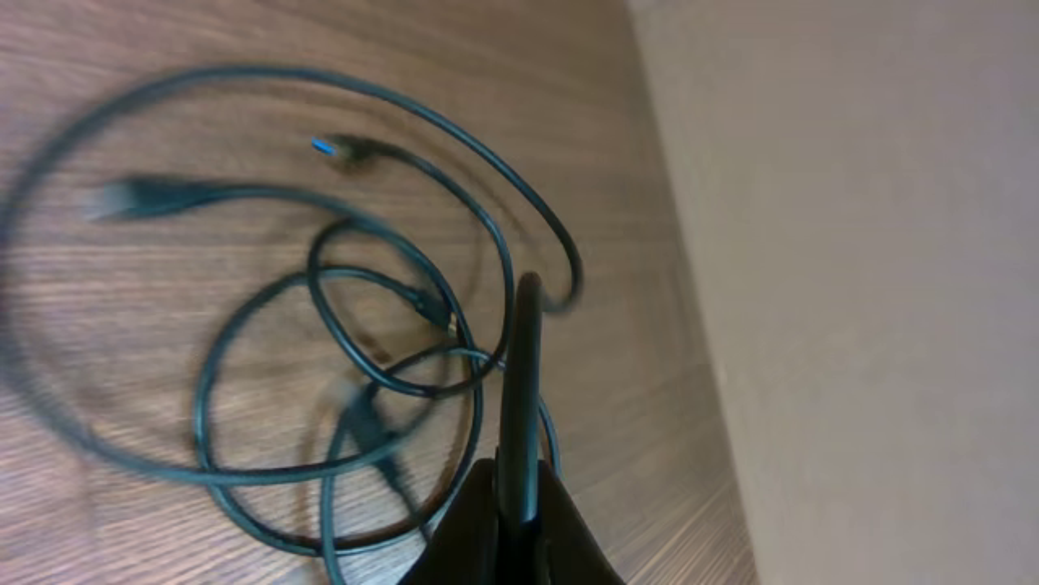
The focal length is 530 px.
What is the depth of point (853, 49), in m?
0.424
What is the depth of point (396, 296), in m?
0.282
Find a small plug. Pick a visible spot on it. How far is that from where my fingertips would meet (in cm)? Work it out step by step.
Where the fingertips would meet: at (513, 484), depth ≈ 9.5 cm
Small plug: at (146, 195), depth ≈ 20.9 cm
Ahead = object depth − fingertip depth = 20.9 − 9.5 = 11.4 cm
Right of the fingertips ≈ -14.7 cm
Down from the fingertips ≈ -7.3 cm
Straight-line distance = √(ahead² + right² + down²) = √(11.4² + (-14.7)² + (-7.3)²) = 20.0 cm
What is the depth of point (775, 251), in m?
0.478
